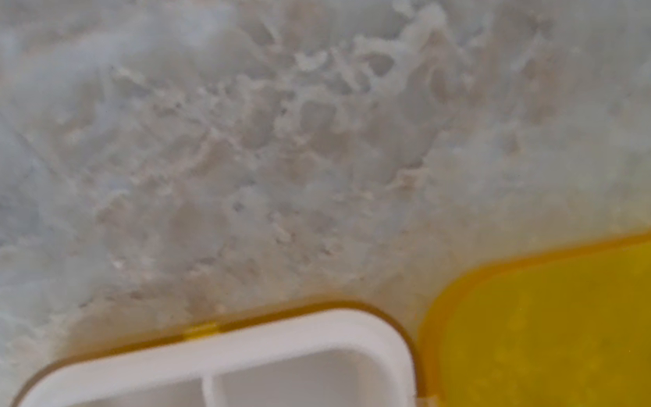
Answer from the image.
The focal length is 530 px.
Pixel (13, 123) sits 9.0 cm from the camera.
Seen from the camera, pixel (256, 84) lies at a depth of 9.6 cm.
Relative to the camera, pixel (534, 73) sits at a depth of 10.5 cm.
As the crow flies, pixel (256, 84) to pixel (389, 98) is 2.4 cm.
